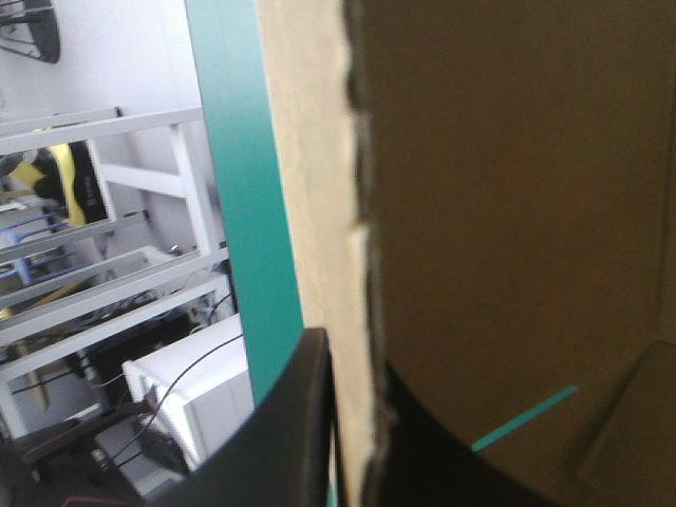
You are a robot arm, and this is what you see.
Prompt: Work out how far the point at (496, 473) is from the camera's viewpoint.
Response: 6.5 cm

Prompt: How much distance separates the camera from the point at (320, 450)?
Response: 7.5 cm

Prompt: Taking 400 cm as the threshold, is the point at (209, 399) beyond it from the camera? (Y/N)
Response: N

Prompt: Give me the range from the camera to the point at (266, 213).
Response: 44.4 cm

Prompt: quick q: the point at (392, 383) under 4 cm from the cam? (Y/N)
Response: N

